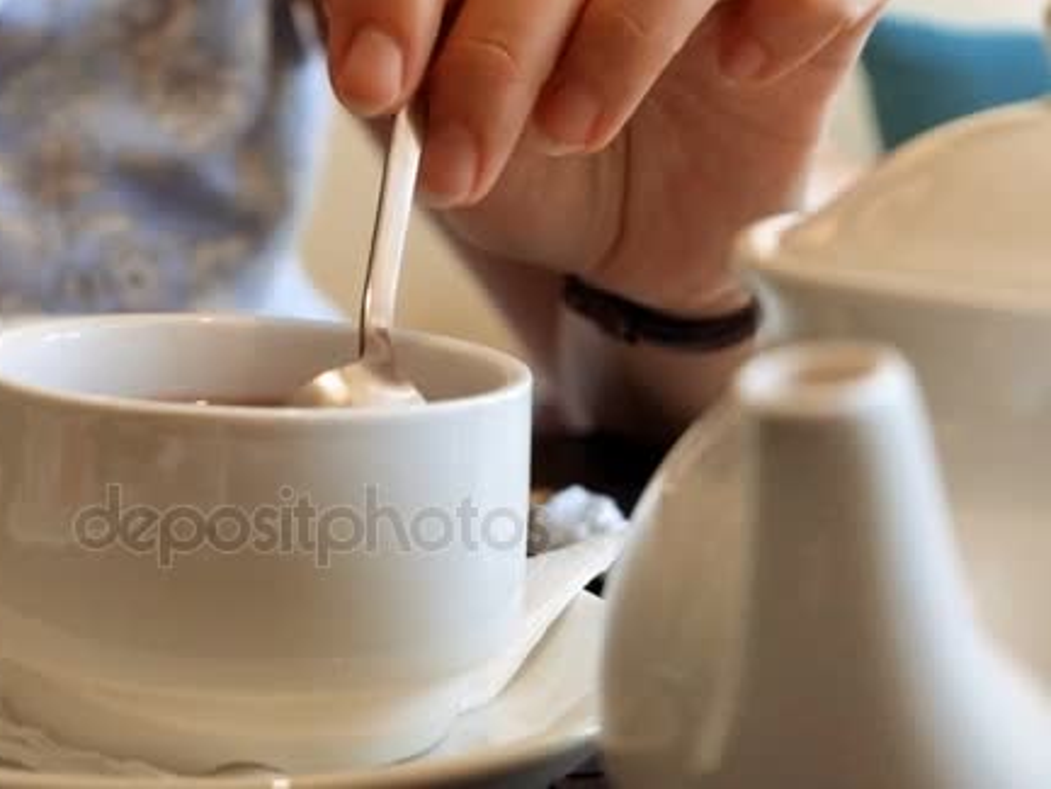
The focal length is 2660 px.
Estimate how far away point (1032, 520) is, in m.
0.307
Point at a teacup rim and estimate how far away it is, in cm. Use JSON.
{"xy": [256, 416], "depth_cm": 36.7}
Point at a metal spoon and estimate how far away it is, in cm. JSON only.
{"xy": [377, 292], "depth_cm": 42.6}
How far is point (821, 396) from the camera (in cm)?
28.4
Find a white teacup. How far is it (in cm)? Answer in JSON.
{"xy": [202, 535], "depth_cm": 36.9}
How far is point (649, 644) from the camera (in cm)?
30.9
